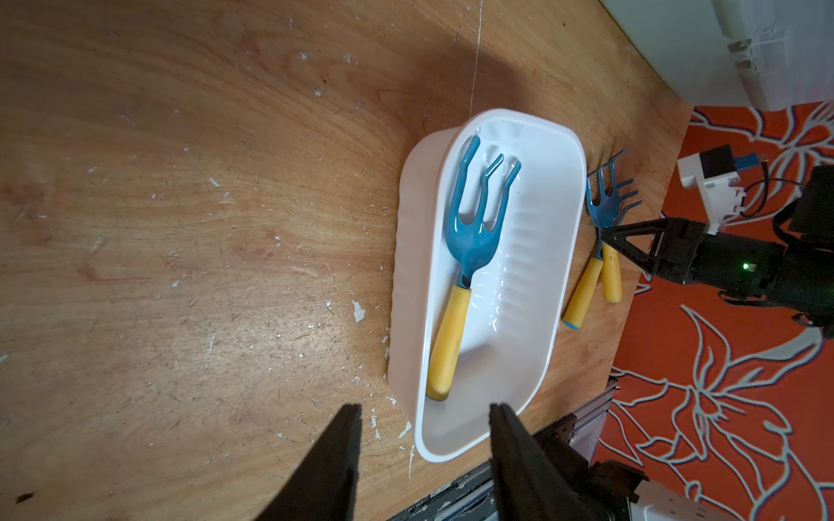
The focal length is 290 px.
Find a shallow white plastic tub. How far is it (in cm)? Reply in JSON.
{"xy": [519, 285], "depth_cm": 30.3}
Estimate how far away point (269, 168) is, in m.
0.168
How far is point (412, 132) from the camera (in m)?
0.215
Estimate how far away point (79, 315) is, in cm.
13.7
